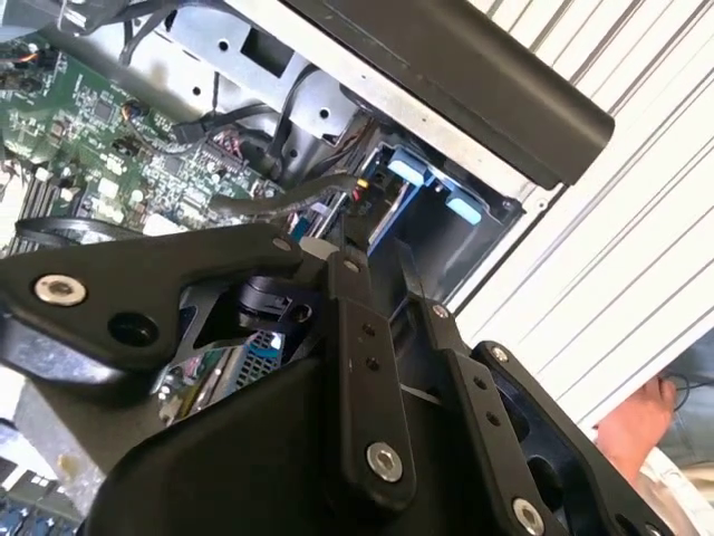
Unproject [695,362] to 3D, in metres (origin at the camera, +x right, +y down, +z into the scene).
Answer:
(0.487, 0.136, 0.626)

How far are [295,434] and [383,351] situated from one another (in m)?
0.025

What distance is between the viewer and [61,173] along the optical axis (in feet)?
1.088

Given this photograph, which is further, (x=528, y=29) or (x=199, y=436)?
(x=528, y=29)

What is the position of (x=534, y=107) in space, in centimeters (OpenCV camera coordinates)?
(6.8, -6.0, 16.6)

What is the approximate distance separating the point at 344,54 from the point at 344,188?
54 mm

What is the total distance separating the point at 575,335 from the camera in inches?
15.97

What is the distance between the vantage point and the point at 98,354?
61 mm

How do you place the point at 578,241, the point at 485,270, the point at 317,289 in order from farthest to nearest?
the point at 578,241 > the point at 485,270 > the point at 317,289

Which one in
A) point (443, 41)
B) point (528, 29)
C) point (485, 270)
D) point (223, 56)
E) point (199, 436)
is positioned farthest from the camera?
point (528, 29)

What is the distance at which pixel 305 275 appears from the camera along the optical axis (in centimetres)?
11.0

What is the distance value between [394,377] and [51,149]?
0.357 meters

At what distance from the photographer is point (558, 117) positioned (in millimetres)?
167

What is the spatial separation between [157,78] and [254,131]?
0.267ft

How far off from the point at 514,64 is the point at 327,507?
161 millimetres

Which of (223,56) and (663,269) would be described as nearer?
(223,56)

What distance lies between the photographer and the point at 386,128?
21.1cm

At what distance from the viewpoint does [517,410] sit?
0.343ft

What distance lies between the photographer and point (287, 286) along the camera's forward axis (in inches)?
4.07

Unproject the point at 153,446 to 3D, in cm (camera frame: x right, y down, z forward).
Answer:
(-2.7, 2.4, 5.8)

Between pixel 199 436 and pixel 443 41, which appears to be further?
pixel 443 41

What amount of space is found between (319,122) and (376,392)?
0.194m

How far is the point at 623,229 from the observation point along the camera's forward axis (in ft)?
1.183
